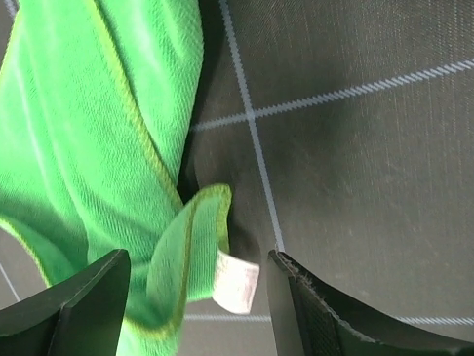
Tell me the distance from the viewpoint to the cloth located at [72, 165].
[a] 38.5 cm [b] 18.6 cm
b
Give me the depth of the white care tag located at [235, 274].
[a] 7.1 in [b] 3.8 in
a
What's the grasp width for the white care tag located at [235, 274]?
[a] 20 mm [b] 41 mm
a
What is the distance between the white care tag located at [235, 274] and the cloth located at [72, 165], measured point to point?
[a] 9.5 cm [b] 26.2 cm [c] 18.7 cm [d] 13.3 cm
a
